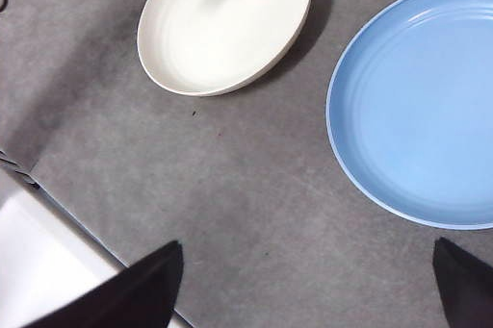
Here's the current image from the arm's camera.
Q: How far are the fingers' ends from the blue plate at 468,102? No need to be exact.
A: Straight-line range from the fingertips to the blue plate at 468,102: 10 inches.
